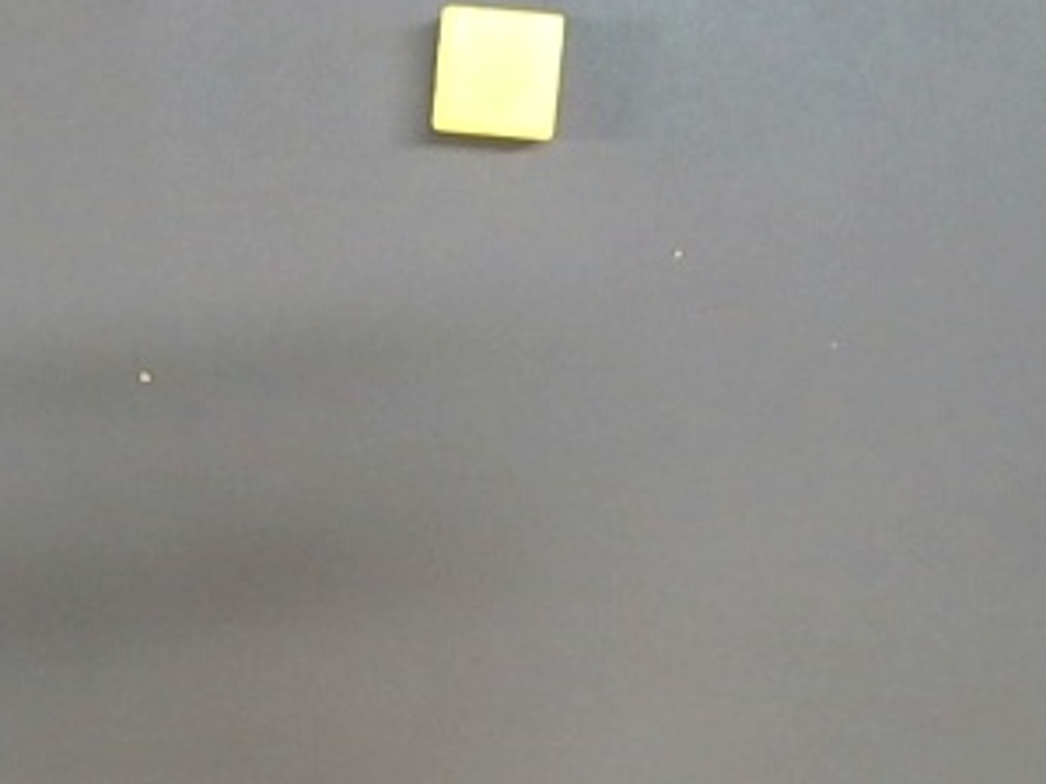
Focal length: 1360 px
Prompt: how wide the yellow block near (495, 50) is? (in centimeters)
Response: 4.8 cm

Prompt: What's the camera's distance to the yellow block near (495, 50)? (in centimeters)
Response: 54.1 cm

